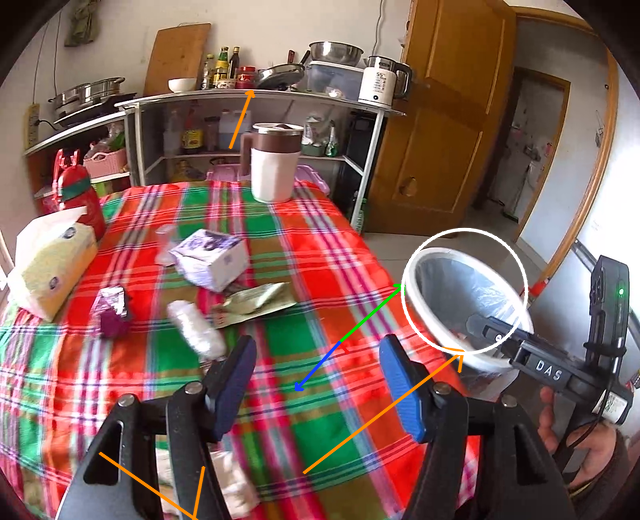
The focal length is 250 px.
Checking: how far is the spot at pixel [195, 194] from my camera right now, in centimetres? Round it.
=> 40
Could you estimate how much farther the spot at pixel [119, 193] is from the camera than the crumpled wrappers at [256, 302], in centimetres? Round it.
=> 14
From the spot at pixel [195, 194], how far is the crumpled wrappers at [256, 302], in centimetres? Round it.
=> 30
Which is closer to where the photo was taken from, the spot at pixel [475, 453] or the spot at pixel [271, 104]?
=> spot at pixel [475, 453]
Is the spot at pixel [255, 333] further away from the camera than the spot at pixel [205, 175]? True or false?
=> false
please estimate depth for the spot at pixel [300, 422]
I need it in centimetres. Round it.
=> 16
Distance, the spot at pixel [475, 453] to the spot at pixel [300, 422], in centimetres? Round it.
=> 17
